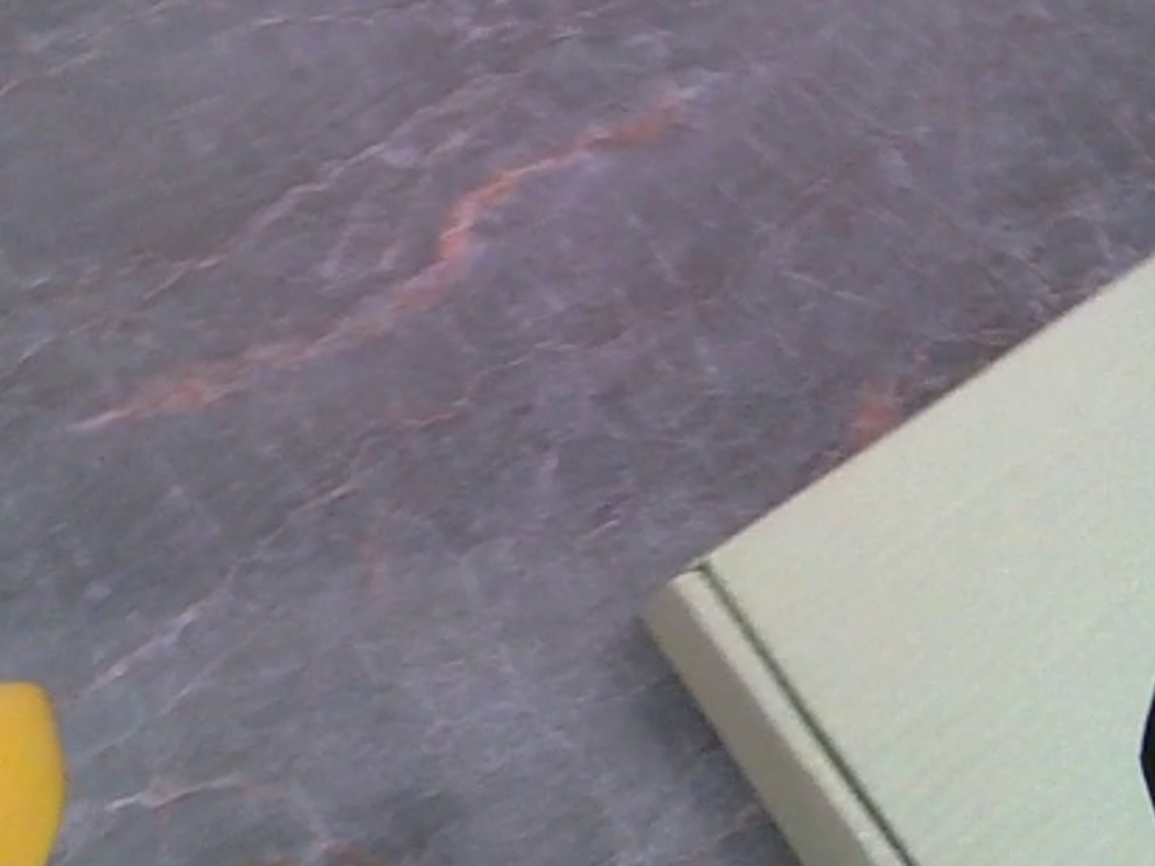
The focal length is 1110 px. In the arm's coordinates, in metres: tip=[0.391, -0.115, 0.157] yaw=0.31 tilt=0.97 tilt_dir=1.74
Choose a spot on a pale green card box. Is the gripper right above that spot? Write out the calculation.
Pale green card box: pixel (923, 651)
Going straight down, the gripper lands at: (460, 822)
Error right in the picture ≈ 0.082 m
Error up in the picture ≈ 0.027 m
Picture right, in the arm's axes = (cos(yaw), sin(yaw)) = (cos(0.31), sin(0.31)) = (0.952, 0.305)
Picture up, in the arm's axes = (-sin(yaw), cos(yaw)) = (-0.305, 0.952)
Move = error right × picture right + error up × picture up = 0.082 × (0.952, 0.305) + 0.027 × (-0.305, 0.952) = (0.070, 0.051) m
New position = tip + move = (0.391, -0.115) + (0.070, 0.051) = (0.461, -0.064) m
Distance to move = √(0.070² + 0.051²) = 0.087 m
Lined up (within 0.02 m)? 0.087 ≥ 0.02, so no
